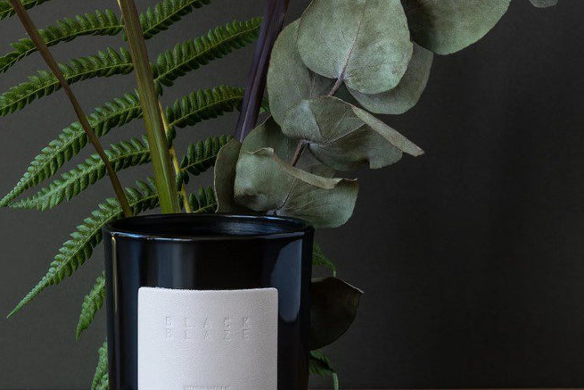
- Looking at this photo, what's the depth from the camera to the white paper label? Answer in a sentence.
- Measured from the camera, the white paper label is 21.0in away.
